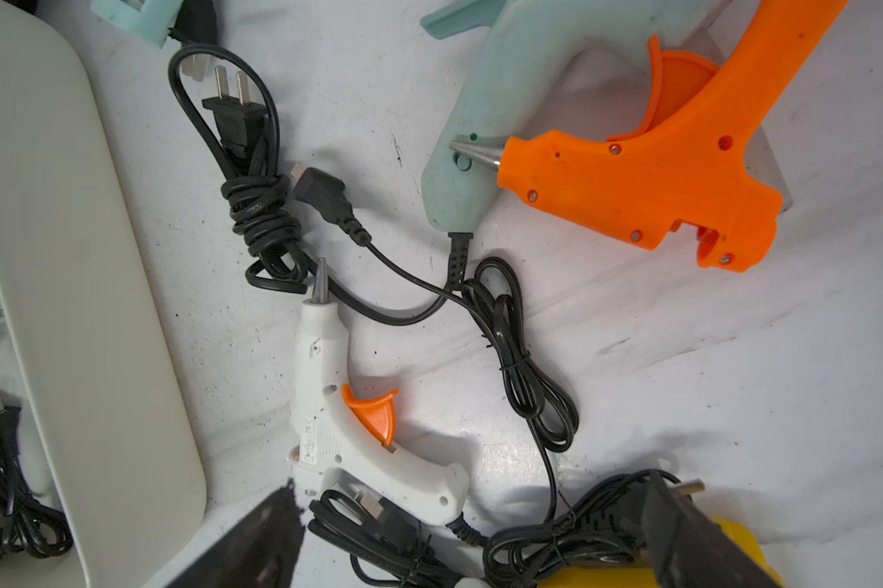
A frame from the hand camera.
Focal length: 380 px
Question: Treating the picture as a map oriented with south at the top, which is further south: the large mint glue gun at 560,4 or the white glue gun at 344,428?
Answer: the large mint glue gun

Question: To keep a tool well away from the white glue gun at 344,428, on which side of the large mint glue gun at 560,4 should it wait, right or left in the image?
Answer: right

